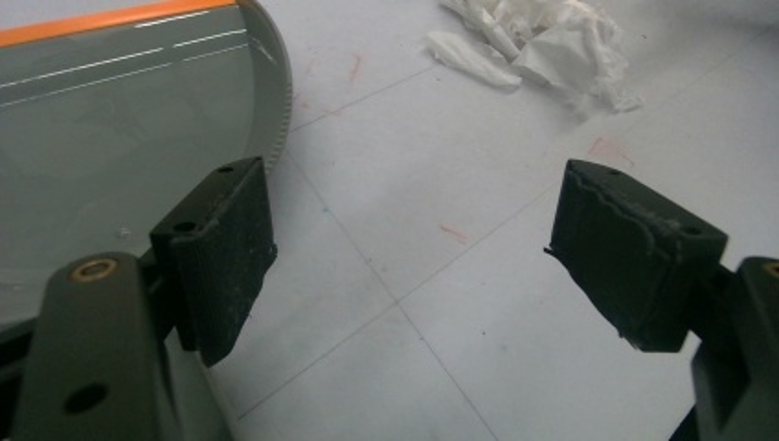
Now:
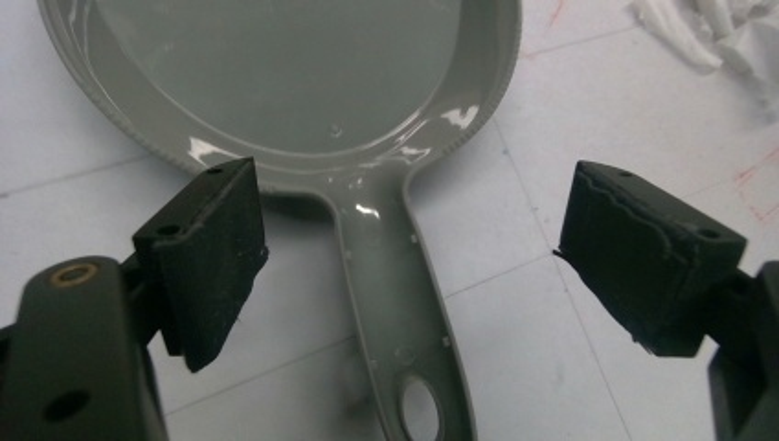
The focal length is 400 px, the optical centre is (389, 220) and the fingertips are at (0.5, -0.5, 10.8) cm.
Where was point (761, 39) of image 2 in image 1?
[544, 54]
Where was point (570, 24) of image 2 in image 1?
[371, 76]
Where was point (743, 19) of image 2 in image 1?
[523, 40]
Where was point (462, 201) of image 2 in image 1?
[284, 273]
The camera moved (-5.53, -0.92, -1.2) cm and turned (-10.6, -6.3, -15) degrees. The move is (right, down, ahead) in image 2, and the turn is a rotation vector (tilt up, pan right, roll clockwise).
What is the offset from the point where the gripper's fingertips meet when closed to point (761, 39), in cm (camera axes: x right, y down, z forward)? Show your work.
Same point in image 1: (544, 54)
Lens distortion: small
With the camera's turn undone = (544, 54) rotated by (10.6, 6.3, 15) degrees = (670, 8)
Shift in x = 670 - 761 = -91 px
Pixels from centre = 670 - 389 = 281 px
Depth = (focal length * move right - pixels from centre * move ahead) / shift = (400 * (-5.53) - 281 * (-1.2)) / (-91) = (-2212 - (-337.2)) / (-91) = -1874.8 / (-91) = 20.6 cm
Right of the camera ≈ 19.3 cm
Down from the camera ≈ -9.4 cm
From the fingertips = (right, down, depth) - fingertips = (19.3, -9.4, 20.6) - (0.5, -0.5, 10.8) = (18.8, -8.9, 9.8) cm
Would closing now pinch that exact spot? no
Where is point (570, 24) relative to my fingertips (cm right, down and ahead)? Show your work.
Same point in image 1: (371, 76)
Lens distortion: small
With the camera's turn undone = (371, 76) rotated by (10.6, 6.3, 15) degrees = (467, -9)
Shift in x = 467 - 570 = -103 px
Pixels from centre = 467 - 389 = 78 px
Depth = (focal length * move right - pixels from centre * move ahead) / shift = (400 * (-5.53) - 78 * (-1.2)) / (-103) = (-2212 - (-93.6)) / (-103) = -2118.4 / (-103) = 20.6 cm
Right of the camera = (x - centre x) * depth / focal length = (570 - 389) * 20.6 / 400 = 9.3 cm
Down from the camera = (y - centre y) * depth / focal length = (24 - 220) * 20.6 / 400 = -10.1 cm
From the fingertips = (right, down, depth) - fingertips = (9.3, -10.1, 20.6) - (0.5, -0.5, 10.8) = (8.8, -9.6, 9.8) cm
Would closing now pinch that exact spot? no
